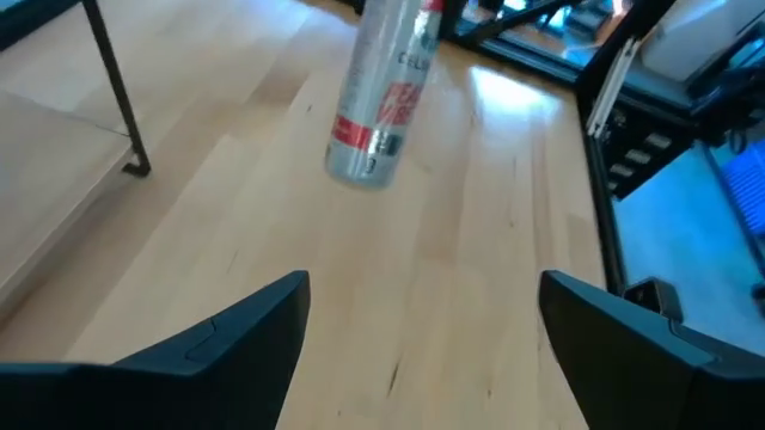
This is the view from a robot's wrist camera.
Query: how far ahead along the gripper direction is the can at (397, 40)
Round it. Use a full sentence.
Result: In the gripper's forward direction, the gap from the tips to the can at (397, 40) measures 0.18 m.
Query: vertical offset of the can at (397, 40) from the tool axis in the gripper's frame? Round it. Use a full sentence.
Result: In the gripper's own frame, the vertical correction needed to align with the can at (397, 40) is 0.08 m up.
